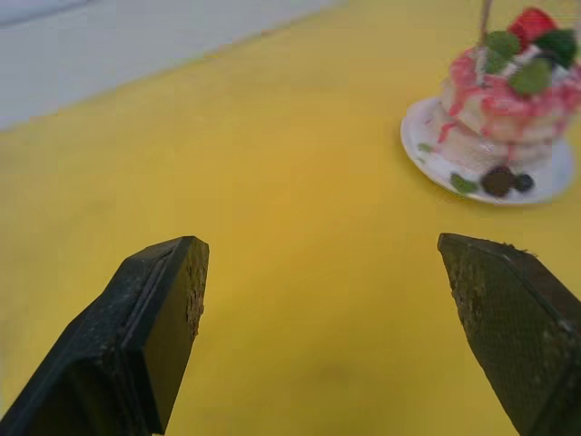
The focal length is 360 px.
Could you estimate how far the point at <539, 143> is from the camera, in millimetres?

214 mm

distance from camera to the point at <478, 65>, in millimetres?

227 mm

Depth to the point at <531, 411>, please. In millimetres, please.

65 mm

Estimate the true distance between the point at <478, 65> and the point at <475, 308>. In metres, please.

0.201 m

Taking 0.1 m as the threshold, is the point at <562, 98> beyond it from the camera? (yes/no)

yes

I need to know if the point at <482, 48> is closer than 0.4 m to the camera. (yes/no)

yes

